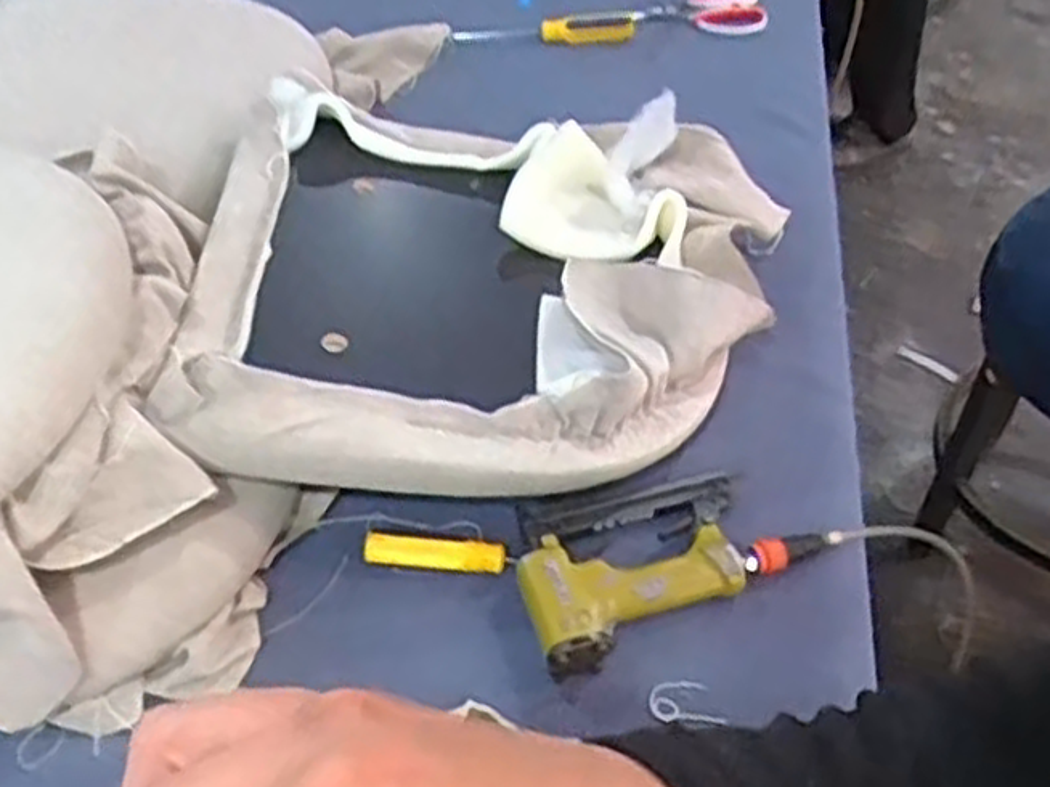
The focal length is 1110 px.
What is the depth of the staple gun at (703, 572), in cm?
88.8
